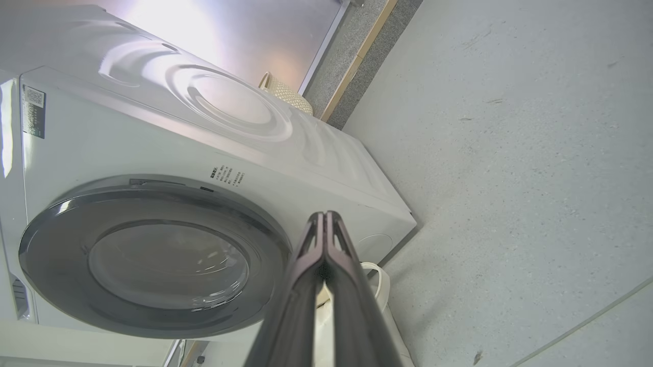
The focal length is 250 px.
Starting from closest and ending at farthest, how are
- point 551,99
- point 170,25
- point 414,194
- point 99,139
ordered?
point 99,139 → point 551,99 → point 414,194 → point 170,25

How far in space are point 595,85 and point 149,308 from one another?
39.46 inches

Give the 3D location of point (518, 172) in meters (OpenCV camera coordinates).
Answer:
(0.367, -0.019, 0.465)

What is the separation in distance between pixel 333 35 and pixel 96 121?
1058 mm

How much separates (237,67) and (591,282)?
4.343 feet

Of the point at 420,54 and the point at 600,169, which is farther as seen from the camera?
the point at 420,54

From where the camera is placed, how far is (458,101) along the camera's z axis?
2.108 feet

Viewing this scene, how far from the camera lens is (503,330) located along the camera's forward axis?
399 millimetres

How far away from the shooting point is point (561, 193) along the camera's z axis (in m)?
0.395

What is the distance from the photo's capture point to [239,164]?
1.330ft

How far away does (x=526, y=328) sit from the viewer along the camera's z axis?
0.374 metres

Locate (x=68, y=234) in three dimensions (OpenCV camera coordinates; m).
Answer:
(-0.400, 0.082, 0.376)

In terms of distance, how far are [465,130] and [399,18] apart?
1.934 feet

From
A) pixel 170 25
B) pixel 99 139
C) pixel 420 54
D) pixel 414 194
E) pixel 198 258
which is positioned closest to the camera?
pixel 99 139

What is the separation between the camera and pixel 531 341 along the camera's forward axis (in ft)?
1.187

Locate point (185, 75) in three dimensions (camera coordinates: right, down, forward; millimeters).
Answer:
(-280, -216, 501)

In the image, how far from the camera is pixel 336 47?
1135 millimetres

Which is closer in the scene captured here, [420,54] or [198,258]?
[198,258]

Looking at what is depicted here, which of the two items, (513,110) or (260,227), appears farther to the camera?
(513,110)

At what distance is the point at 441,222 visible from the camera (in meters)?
0.569

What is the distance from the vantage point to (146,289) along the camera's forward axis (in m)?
0.567

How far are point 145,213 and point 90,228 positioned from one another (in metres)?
0.089

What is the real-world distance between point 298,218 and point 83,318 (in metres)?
0.496
